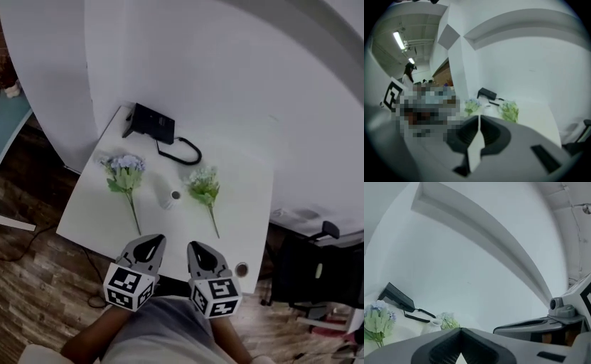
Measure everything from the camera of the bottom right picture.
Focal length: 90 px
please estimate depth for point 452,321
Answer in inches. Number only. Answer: 13.1
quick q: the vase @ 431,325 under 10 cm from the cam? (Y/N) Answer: N.
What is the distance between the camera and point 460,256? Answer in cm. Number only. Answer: 58.8
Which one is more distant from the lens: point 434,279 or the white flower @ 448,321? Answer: point 434,279
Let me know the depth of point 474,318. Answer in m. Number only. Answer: 0.677
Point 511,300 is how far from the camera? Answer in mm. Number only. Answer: 916
